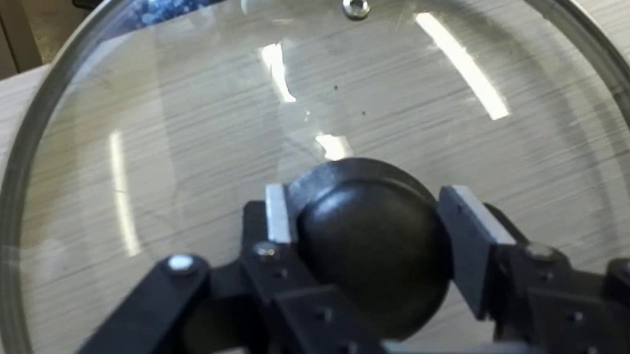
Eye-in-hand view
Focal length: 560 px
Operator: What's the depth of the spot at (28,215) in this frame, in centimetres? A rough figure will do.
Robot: 20 cm
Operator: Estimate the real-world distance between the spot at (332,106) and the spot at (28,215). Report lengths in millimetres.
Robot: 121 mm
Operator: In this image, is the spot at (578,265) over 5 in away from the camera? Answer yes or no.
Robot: Yes
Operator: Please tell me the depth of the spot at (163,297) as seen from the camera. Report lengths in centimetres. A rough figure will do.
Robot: 10 cm
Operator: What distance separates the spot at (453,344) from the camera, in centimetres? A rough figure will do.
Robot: 22 cm
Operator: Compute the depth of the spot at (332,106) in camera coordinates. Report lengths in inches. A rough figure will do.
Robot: 8 in
